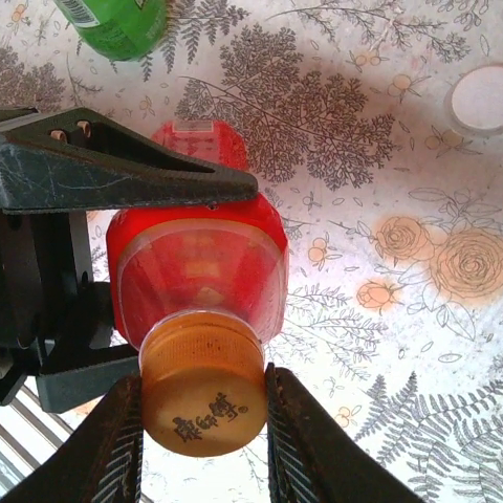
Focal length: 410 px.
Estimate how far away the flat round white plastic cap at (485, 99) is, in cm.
24.8
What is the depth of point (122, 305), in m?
0.128
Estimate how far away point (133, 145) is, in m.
0.147
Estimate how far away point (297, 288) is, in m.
0.275
